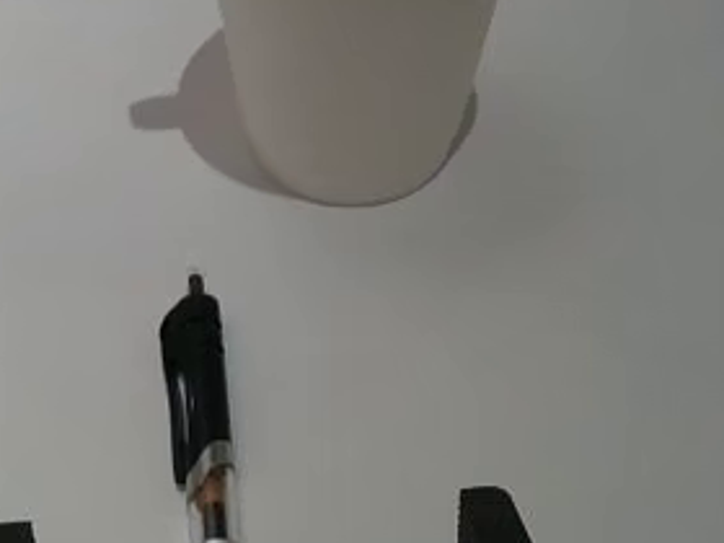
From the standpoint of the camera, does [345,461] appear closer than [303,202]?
Yes

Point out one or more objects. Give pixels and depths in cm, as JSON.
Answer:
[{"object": "pen", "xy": [210, 492], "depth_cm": 22.8}]

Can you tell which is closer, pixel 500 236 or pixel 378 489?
pixel 378 489

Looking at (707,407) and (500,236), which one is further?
(500,236)

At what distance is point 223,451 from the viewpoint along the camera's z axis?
0.235 metres

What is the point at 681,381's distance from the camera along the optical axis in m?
0.268

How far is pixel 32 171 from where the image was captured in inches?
11.64

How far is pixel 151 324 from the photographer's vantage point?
0.267 m

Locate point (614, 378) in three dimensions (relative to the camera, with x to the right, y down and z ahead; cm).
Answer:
(6.1, 2.6, 26.7)

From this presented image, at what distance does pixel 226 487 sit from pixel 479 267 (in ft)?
0.317

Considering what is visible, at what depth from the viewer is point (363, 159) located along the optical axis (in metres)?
0.274

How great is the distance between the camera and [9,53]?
0.329m

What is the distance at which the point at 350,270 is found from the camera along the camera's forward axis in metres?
0.283

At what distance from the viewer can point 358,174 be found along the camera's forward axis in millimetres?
280

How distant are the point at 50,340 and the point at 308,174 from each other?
83 millimetres

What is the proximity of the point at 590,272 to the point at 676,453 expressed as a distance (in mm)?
54

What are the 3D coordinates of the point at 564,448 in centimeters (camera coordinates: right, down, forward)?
(4.7, 4.2, 25.5)
